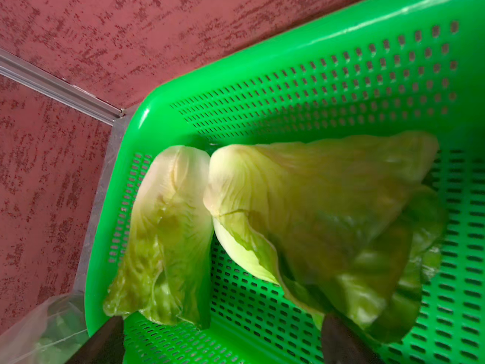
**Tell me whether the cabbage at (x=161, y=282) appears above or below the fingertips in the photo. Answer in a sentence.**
In the photo, the cabbage at (x=161, y=282) is above the fingertips.

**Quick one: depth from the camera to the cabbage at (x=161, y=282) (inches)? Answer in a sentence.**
The camera is 7.8 inches from the cabbage at (x=161, y=282).

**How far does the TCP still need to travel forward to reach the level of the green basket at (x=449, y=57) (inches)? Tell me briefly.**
Estimated 3.7 inches.

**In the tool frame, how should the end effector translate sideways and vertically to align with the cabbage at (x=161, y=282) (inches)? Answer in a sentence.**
The sideways and vertical offset from the gripper's axis to the cabbage at (x=161, y=282) is 1.8 inches left and 2.4 inches down.

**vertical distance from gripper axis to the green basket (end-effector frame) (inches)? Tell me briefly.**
Around 3.4 inches up, I think.

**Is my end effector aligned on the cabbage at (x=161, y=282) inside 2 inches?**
No

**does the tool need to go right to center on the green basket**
Yes

